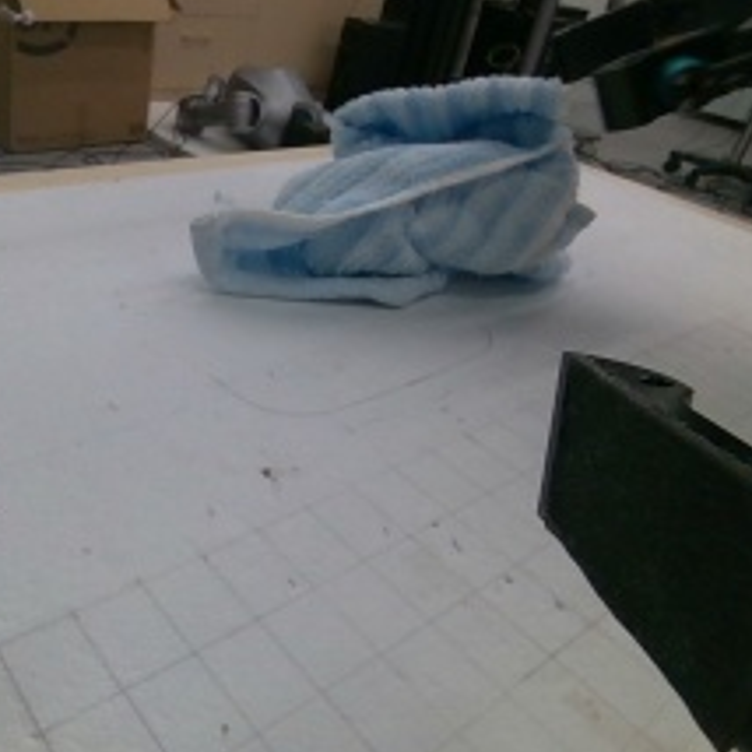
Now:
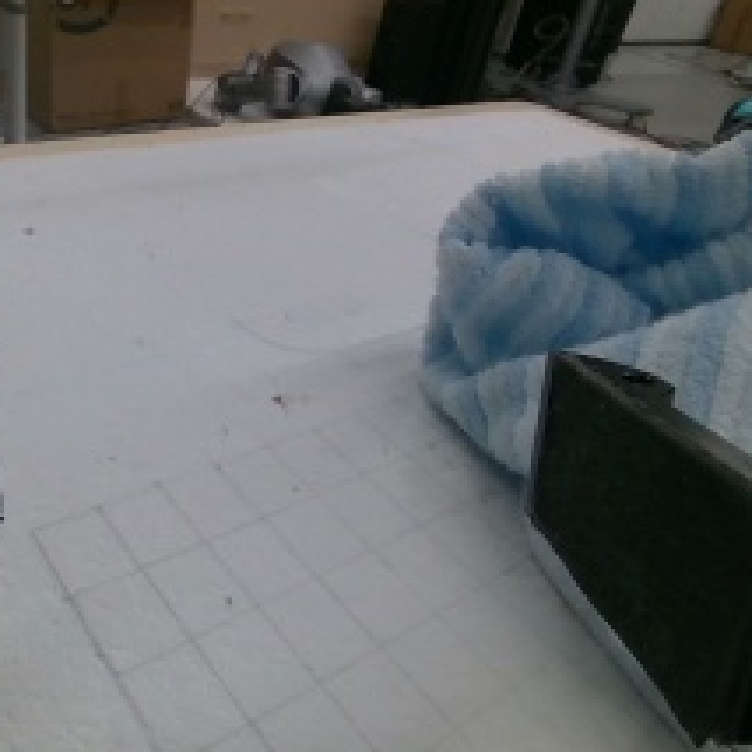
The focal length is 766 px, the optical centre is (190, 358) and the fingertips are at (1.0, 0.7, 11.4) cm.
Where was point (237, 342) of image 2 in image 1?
[219, 405]
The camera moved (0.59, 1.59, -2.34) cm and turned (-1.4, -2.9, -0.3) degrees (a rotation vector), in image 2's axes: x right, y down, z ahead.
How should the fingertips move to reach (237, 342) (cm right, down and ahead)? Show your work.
In image 1: (219, 405)
Lens distortion: small
Corrected for the turn = (219, 405) rotated by (1.4, 2.9, 0.3) degrees = (258, 387)
Shift in y = 387 − 342 = 45 px
Pixels from centre = 387 − 358 = 29 px
Depth = (focal length × move down − pixels from centre × move ahead) / shift = (766 × 1.59 − 29 × (-2.34)) / 45 = (1217.94 − (-67.86)) / 45 = 1285.8 / 45 = 28.6 cm
Right of the camera = (x − centre x) × depth / focal length = (237 − 190) × 28.6 / 766 = 1.8 cm
Down from the camera = (y − centre y) × depth / focal length = (342 − 358) × 28.6 / 766 = -0.6 cm
Offset = (right, down, depth) − fingertips = (1.8, -0.6, 28.6) − (1.0, 0.7, 11.4) = (0.8, -1.3, 17.2) cm
Would the fingertips close on that exact spot? no
